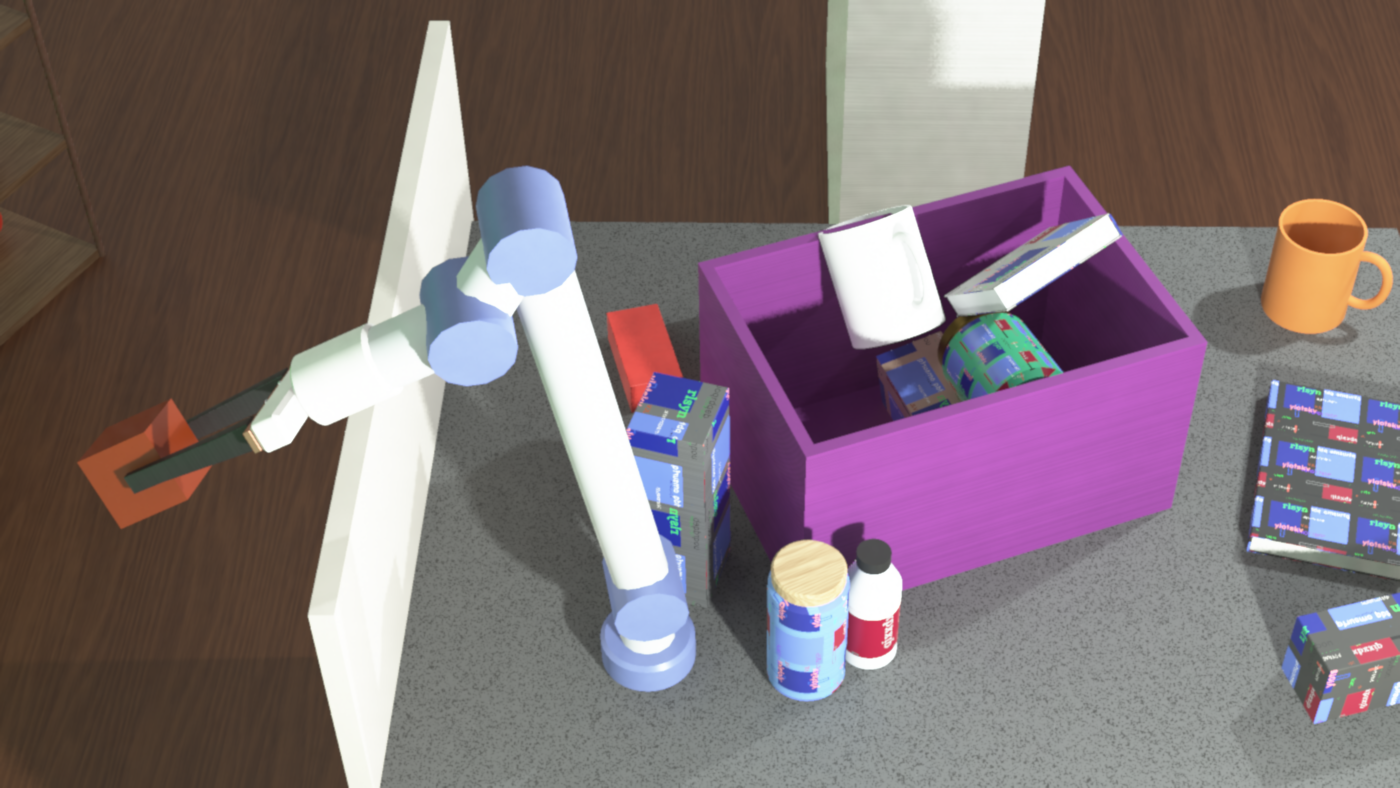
what is distance of the book located at (x=1033, y=265) to the camera
(Unit: feet) Number only. 5.9
What's the camera depth reading for the mug located at (x=882, y=278)? (Unit: feet) Number only. 6.3
What's the distance from my viewpoint to the block located at (x=137, y=452)? (Unit: feet) Number only. 5.1
Which sits further from the lens, point (x=1294, y=240) or point (x=35, y=274)? point (x=35, y=274)
Using depth, how far is the book located at (x=1033, y=265) from the block located at (x=137, y=452)? (Unit: feet) Number only. 2.5
What is the Euclidean distance between point (x=1377, y=264) and the mug located at (x=882, y=278)? (Unit: feet) Number only. 1.8
